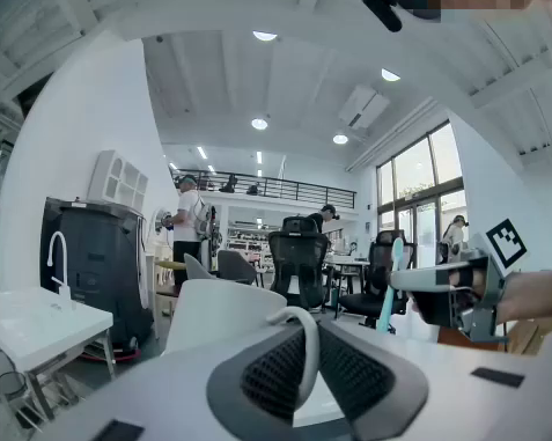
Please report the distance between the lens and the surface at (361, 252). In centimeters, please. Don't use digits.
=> five hundred forty-three centimetres
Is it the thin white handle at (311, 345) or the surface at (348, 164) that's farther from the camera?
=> the surface at (348, 164)
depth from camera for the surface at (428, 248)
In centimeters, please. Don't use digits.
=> three hundred thirty centimetres
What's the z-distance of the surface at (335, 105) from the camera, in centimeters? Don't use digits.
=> four hundred seventy-eight centimetres
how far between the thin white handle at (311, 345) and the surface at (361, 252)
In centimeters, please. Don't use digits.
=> six hundred seventeen centimetres
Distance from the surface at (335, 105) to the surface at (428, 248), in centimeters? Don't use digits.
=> four hundred ninety-nine centimetres
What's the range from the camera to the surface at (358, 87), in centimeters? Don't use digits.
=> three hundred seventy-six centimetres
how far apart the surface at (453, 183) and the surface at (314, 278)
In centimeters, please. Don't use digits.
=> four hundred fourteen centimetres
